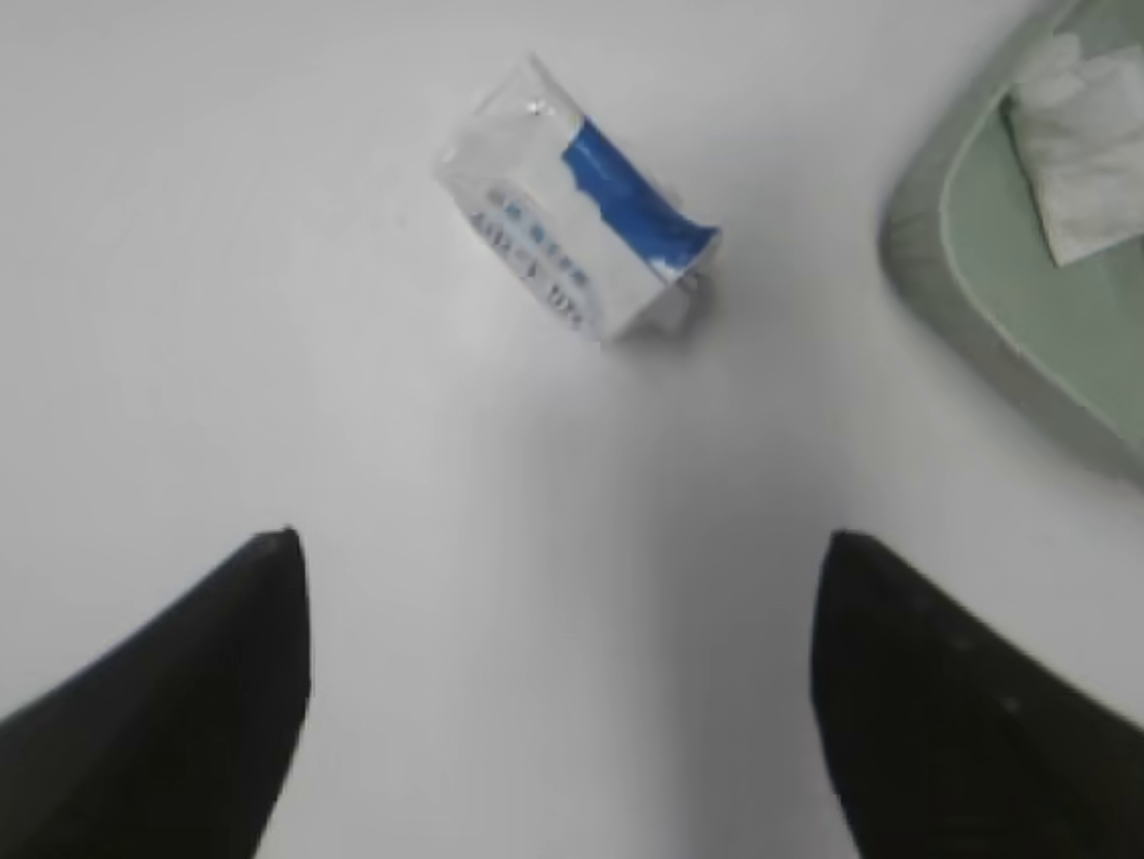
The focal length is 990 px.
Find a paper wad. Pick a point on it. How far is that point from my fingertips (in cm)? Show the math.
Where the fingertips would meet: at (560, 613), depth ≈ 12.0 cm
Paper wad: at (1086, 172), depth ≈ 30.7 cm
Forward = object depth - fingertip depth = 30.7 - 12.0 = 18.7 cm
Right of the fingertips ≈ 16.5 cm
Down from the fingertips ≈ -8.5 cm
Distance = √(forward² + right² + down²) = √(18.7² + 16.5² + (-8.5)²) = 26.3 cm
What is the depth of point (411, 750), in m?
0.35
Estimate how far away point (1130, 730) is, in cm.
7.8
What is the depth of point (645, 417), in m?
0.34
